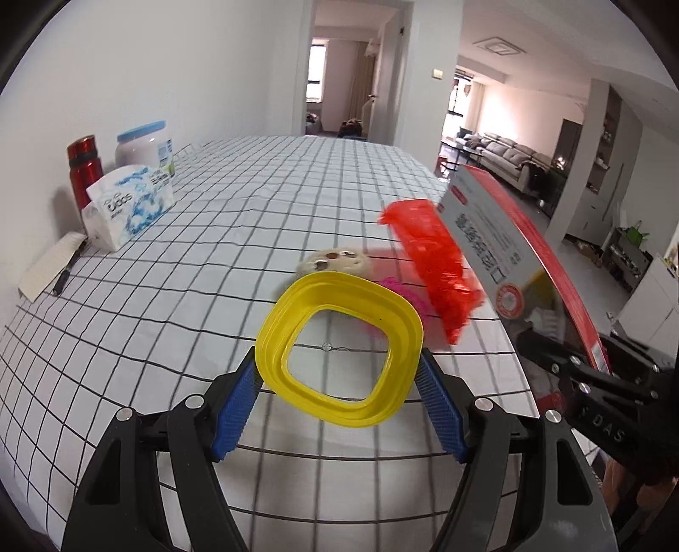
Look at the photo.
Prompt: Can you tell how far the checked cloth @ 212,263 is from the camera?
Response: It's about 0.282 m away.

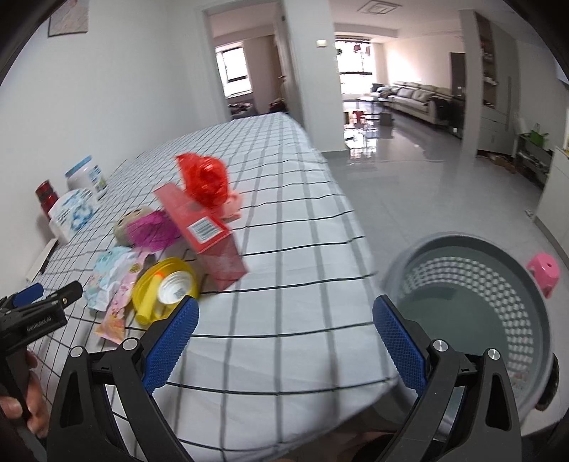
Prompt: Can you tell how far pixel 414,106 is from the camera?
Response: It's about 3.285 m away.

